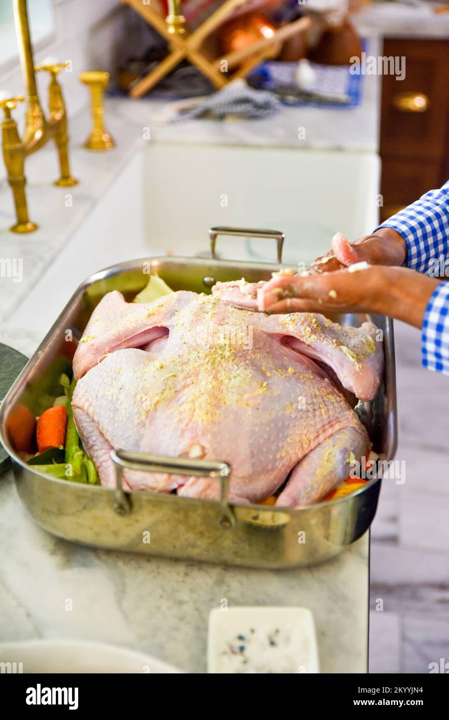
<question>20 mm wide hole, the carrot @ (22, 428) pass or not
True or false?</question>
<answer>False.</answer>
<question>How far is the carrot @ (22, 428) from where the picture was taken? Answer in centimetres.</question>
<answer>About 126.7 cm.</answer>
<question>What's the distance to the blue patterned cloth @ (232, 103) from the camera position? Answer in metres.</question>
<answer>About 2.139 m.</answer>
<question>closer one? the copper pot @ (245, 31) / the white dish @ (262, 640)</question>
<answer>The white dish.</answer>
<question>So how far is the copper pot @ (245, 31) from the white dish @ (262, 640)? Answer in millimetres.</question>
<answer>About 1494 mm.</answer>
